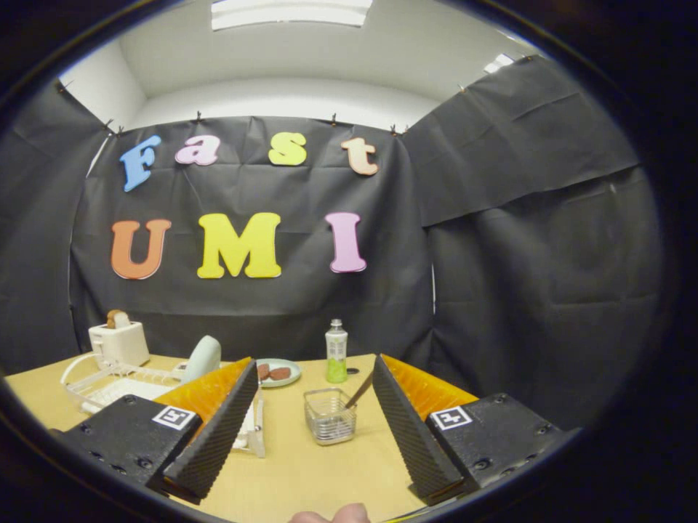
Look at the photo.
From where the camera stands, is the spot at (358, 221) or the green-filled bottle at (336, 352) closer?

green-filled bottle at (336, 352)

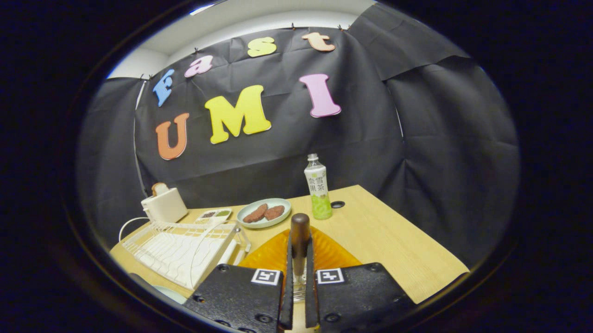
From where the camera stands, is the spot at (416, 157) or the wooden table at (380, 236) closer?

wooden table at (380, 236)

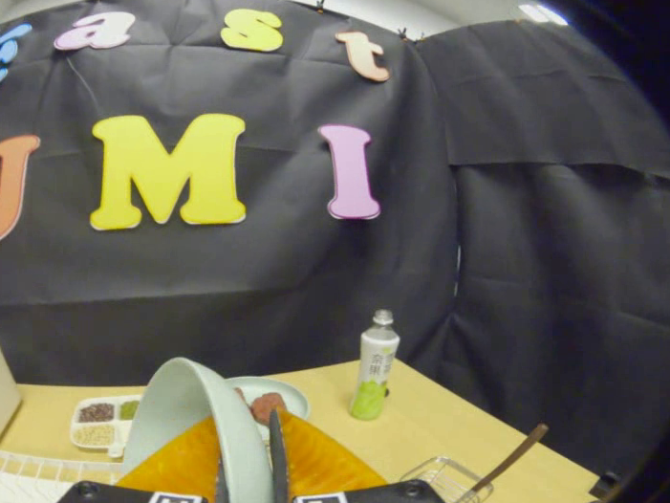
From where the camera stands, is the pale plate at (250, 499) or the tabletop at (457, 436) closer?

pale plate

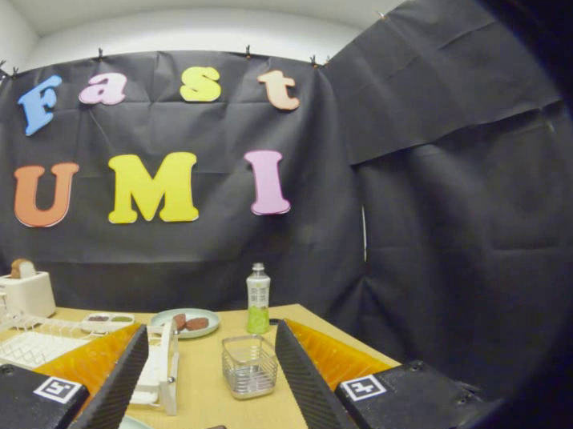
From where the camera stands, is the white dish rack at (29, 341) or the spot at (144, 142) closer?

white dish rack at (29, 341)

